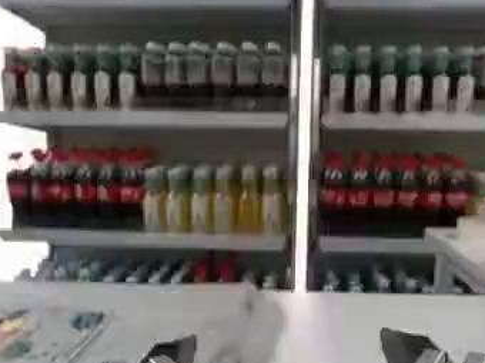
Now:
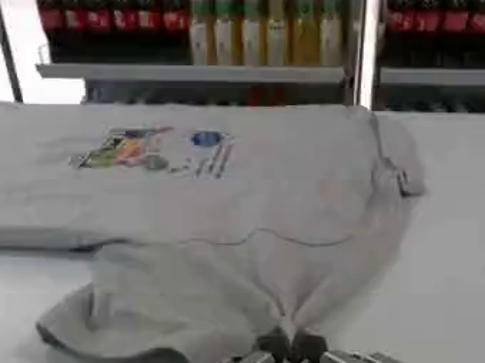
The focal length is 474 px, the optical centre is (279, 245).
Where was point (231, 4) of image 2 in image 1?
[182, 182]
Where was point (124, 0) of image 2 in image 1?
[86, 177]
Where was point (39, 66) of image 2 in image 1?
[1, 231]
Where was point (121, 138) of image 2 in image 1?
[1, 320]
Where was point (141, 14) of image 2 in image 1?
[100, 189]
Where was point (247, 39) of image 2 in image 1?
[195, 211]
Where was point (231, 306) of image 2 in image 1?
out of view
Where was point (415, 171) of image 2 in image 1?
[264, 360]
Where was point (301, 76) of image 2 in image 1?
[243, 244]
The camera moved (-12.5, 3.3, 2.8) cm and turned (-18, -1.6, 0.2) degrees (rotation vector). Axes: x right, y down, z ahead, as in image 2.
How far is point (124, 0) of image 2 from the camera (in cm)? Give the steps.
Match in image 1: (86, 177)
Lens distortion: small
With the camera's turn undone = (86, 177) rotated by (18, 1.6, -0.2) degrees = (82, 15)
Disparity in x = 82 - 124 = -42 px
Pixels from centre = 82 - 279 = -197 px
Depth = (focal length * move right - pixels from centre * move ahead) / disparity = (474 * (-12.5) - (-197) * 2.8) / (-42) = (-5925 - (-551.6)) / (-42) = -5373.4 / (-42) = 127.9 cm
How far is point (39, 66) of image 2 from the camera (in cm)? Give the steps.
Match in image 1: (1, 231)
Lens distortion: small
With the camera's turn undone = (1, 231) rotated by (18, 1.6, -0.2) degrees = (2, 78)
Disparity in x = 2 - 39 = -37 px
Pixels from centre = 2 - 279 = -277 px
Depth = (focal length * move right - pixels from centre * move ahead) / disparity = (474 * (-12.5) - (-277) * 2.8) / (-37) = (-5925 - (-775.6)) / (-37) = -5149.4 / (-37) = 139.2 cm
